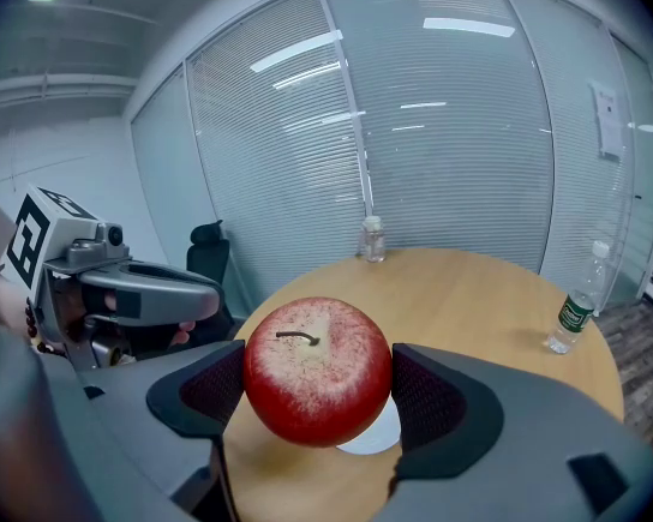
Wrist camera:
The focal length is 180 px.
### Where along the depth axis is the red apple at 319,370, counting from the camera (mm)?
Depth: 63 mm.

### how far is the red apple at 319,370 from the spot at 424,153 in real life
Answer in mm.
They're about 927 mm apart.

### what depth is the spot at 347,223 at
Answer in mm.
Its depth is about 925 mm.

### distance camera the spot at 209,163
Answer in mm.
Around 944 mm.

